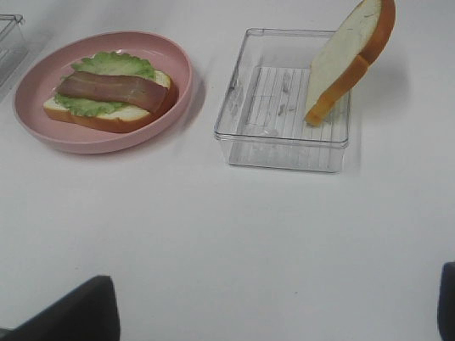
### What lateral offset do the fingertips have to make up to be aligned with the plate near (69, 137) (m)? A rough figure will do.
It comes to 0.22 meters to the left.

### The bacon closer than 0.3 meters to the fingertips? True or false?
false

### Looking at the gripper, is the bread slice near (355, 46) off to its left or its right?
Going by the photo, right.

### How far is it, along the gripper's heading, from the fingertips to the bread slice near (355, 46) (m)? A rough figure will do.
Around 0.34 meters forward.

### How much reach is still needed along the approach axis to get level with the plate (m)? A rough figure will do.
I'd say 0.37 meters.

